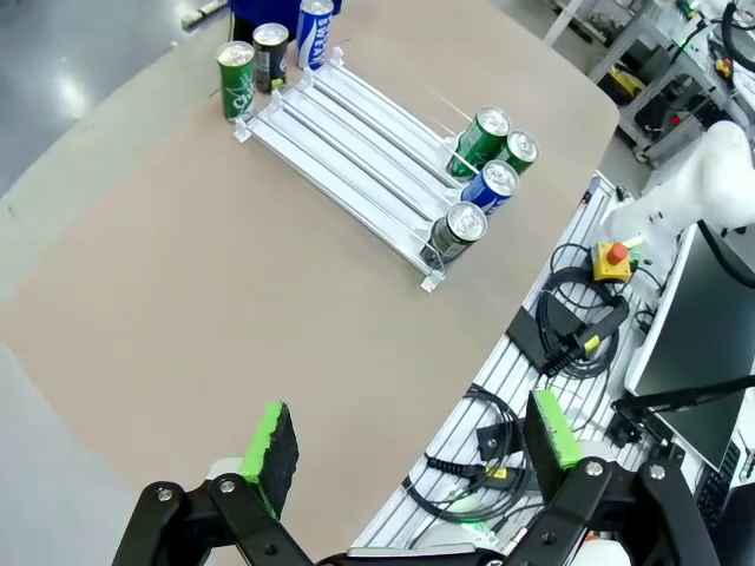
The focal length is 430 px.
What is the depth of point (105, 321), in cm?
49.4
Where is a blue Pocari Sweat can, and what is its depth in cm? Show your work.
Location: (497, 183)
Edges: (477, 175), (506, 200)
Apparent size = √((506 - 477)² + (200 - 175)²) = 38 px
True size ≈ 4.7 cm
Depth = focal length · true size / apparent size = 430 · 4.7 / 38 = 53.2 cm
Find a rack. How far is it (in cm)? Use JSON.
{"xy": [362, 150], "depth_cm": 63.8}
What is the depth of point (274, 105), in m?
0.620
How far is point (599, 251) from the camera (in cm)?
81.6
